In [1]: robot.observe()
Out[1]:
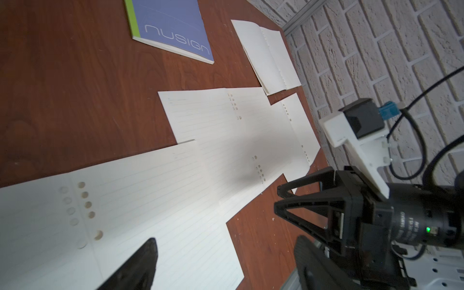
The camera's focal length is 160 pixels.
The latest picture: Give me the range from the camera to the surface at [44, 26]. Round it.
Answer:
17 cm
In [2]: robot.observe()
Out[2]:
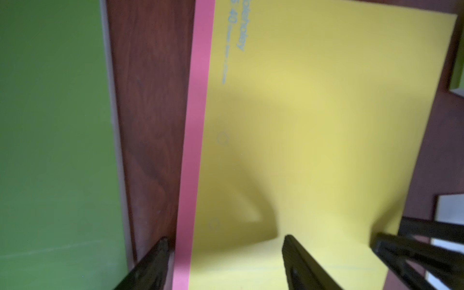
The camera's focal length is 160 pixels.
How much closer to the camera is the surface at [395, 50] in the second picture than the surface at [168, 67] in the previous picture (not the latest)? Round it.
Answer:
16 cm
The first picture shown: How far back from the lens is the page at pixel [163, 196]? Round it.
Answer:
20 cm
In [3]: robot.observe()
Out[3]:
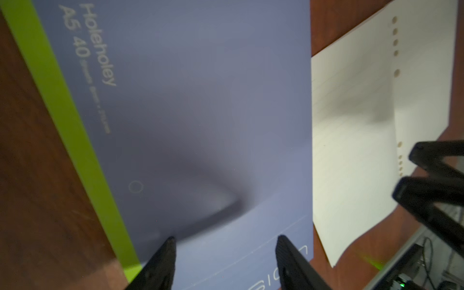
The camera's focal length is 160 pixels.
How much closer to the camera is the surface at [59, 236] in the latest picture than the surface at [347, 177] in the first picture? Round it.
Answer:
11 cm
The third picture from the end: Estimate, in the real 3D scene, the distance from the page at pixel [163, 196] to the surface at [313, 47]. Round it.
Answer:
76 cm
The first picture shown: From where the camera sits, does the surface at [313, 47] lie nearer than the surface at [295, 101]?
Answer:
no
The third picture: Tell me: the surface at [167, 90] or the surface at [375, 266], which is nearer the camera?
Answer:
the surface at [167, 90]
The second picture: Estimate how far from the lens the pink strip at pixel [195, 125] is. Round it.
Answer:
9 cm
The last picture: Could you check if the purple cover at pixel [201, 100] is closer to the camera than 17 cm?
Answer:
yes
